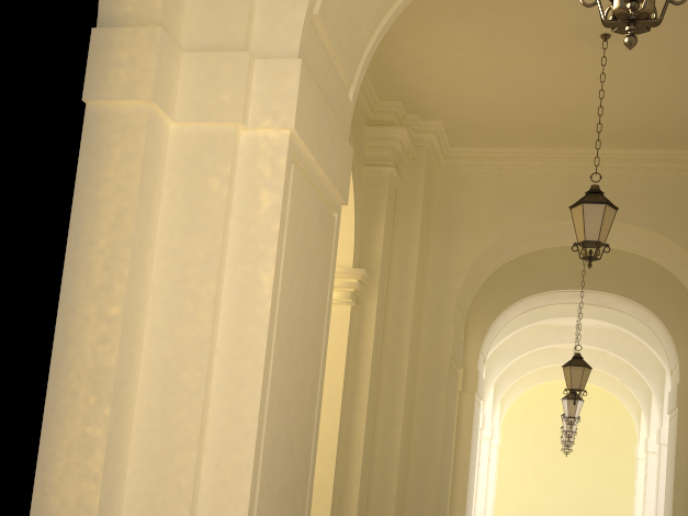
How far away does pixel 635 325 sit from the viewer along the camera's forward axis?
74.7 ft

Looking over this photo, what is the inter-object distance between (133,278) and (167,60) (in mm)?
1270

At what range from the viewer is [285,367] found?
578 cm

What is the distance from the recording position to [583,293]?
60.1 feet

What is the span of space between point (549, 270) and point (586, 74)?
23.5 ft

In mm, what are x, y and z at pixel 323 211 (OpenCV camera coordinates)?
(-140, -305, 6499)

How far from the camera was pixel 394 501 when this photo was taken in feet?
40.6

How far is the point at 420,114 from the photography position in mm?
13216

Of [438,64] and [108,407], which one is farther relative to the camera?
[438,64]

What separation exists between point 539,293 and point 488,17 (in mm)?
8626

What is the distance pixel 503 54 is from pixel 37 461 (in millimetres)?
7875

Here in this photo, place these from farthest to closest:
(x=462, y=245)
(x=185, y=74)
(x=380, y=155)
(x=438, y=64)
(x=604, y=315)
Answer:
(x=604, y=315) → (x=462, y=245) → (x=380, y=155) → (x=438, y=64) → (x=185, y=74)

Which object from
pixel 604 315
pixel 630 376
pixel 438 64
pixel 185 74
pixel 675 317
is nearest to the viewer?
pixel 185 74

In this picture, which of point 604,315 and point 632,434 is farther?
point 632,434

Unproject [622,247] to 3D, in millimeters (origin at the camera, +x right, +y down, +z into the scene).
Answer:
(4247, -141, 14866)

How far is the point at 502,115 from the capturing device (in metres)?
13.0

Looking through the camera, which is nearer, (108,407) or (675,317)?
(108,407)

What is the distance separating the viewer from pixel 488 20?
10.6 meters

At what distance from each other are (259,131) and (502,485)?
115 ft

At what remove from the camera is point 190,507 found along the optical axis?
515cm

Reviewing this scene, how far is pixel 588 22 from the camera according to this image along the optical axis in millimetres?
10415

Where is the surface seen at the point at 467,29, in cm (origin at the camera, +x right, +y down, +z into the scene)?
(134, -245, 1079)

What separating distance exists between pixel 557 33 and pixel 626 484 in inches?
1207
